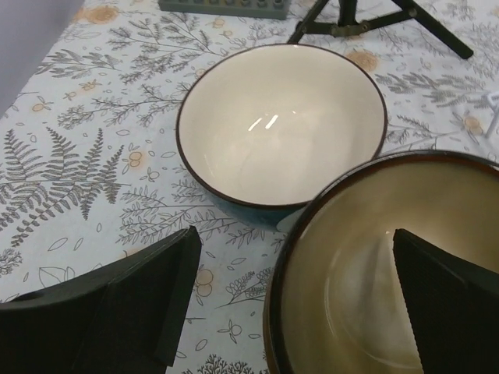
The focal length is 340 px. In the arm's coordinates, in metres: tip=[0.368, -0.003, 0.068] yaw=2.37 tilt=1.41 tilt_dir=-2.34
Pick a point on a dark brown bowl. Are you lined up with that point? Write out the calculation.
Dark brown bowl: pixel (481, 218)
Going straight down, the gripper lands at: (297, 272)
Error right in the picture ≈ 0.075 m
Error up in the picture ≈ -0.002 m
Picture right, in the arm's axes = (cos(yaw), sin(yaw)) = (cos(2.37), sin(2.37)) = (-0.717, 0.697)
Picture up, in the arm's axes = (-sin(yaw), cos(yaw)) = (-0.697, -0.717)
Move = error right · picture right + error up · picture up = 0.075 · (-0.717, 0.697) + (-0.002) · (-0.697, -0.717) = (-0.052, 0.054) m
New position = tip + move = (0.368, -0.003) + (-0.052, 0.054) = (0.316, 0.051) m
Length of the move = √((-0.052)² + 0.054²) = 0.075 m
Lined up (within 0.02 m)? 0.075 ≥ 0.02, so no
